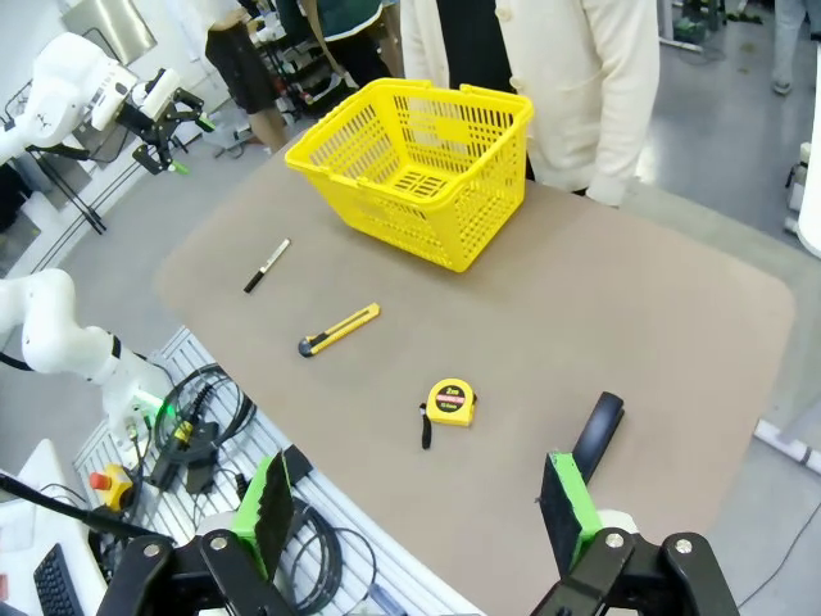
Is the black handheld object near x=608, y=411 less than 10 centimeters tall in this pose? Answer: Yes
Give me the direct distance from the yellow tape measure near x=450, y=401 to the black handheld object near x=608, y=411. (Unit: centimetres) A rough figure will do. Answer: Estimated: 20 centimeters.
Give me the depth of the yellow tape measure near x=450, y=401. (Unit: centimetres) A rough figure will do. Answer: Its depth is about 58 centimeters.
